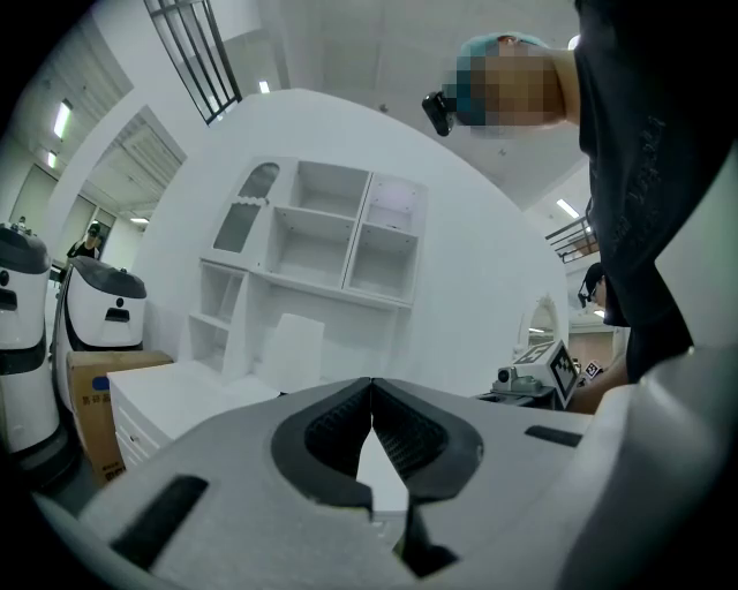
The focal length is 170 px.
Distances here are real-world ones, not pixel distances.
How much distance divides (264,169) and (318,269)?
612 mm

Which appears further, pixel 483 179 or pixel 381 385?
pixel 483 179

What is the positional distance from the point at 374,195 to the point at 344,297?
0.616m

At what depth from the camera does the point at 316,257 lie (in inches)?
35.75

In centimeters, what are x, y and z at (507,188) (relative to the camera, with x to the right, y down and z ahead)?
(385.5, -291.5, 365.7)

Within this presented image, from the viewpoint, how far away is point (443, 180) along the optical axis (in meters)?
1.107

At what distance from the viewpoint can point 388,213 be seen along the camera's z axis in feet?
3.295

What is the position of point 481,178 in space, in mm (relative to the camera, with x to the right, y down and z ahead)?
(961, -988, 1185)

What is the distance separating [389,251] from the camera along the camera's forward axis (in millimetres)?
924

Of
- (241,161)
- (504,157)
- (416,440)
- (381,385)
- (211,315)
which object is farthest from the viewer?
(504,157)

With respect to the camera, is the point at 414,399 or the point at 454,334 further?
the point at 454,334

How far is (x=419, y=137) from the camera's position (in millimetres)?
1187

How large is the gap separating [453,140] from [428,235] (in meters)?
4.350

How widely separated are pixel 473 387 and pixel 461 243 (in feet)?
2.948

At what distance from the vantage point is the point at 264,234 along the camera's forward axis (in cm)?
67.6

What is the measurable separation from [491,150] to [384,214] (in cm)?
468.8

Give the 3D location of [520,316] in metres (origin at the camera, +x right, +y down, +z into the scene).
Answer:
(1.057, 0.166, 0.989)

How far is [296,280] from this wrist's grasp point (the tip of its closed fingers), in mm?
607

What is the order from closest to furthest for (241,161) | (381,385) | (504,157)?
1. (381,385)
2. (241,161)
3. (504,157)

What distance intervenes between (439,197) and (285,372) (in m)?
1.294

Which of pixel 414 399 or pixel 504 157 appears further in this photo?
pixel 504 157

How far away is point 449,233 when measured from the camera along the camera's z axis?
3.356 ft

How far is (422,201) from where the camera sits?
2.664 ft

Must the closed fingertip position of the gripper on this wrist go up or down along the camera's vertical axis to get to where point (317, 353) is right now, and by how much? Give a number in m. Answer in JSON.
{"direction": "down", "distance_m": 0.095}

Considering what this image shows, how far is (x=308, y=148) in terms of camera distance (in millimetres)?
1038

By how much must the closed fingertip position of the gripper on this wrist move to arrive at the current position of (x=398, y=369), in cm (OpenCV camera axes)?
(11.7, 28.0, 60.4)

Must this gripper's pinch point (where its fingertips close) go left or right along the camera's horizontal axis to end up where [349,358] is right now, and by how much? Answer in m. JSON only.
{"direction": "left", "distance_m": 0.106}
